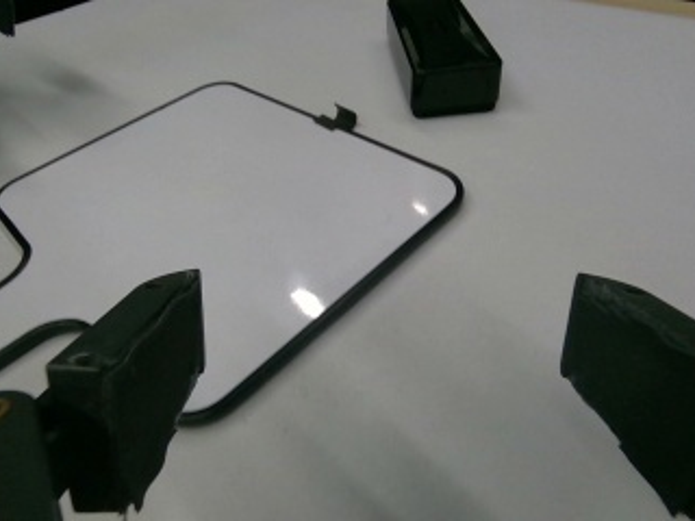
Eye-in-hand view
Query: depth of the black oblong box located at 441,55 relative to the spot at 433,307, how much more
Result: 8.6 cm
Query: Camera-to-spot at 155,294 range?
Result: 8.3 cm
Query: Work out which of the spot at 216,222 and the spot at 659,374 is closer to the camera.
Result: the spot at 659,374
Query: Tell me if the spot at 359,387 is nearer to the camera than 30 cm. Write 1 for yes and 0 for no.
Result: 1
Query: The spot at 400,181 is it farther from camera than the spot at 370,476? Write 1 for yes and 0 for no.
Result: 1
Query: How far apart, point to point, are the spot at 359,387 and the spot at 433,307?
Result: 4.2 cm
